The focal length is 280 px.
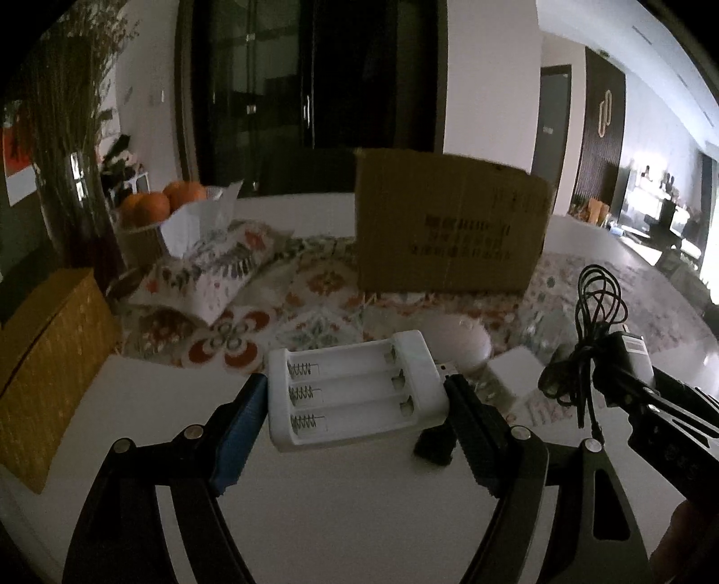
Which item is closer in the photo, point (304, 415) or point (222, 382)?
point (304, 415)

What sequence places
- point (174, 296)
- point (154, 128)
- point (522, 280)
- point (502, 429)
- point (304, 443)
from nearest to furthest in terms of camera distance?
1. point (502, 429)
2. point (304, 443)
3. point (174, 296)
4. point (522, 280)
5. point (154, 128)

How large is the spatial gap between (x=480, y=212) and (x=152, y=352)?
378mm

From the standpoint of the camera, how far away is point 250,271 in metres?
0.317

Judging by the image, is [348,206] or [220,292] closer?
[220,292]

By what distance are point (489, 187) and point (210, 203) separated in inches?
12.06

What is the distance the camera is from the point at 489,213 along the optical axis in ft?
0.849

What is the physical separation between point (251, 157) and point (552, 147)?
9.936ft

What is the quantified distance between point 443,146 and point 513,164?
1.515 ft

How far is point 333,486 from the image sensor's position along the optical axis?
147 mm

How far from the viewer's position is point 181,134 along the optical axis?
47.76 inches

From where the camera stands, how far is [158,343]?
0.244 meters

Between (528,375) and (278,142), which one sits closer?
(528,375)

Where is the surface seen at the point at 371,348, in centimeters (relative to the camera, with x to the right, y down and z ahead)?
(0.6, 2.6, 12.5)

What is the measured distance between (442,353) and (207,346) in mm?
223

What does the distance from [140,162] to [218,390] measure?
1.949 m

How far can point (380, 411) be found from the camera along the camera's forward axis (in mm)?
103

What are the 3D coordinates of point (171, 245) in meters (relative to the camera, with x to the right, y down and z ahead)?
(-0.205, -0.053, 0.250)

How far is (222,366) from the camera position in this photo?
22.6 cm

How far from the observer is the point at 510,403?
18.2 centimetres

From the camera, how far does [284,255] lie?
40.2cm

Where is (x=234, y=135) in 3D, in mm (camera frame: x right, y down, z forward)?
(-744, -958, 1355)

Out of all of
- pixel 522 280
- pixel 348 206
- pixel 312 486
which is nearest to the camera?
pixel 312 486
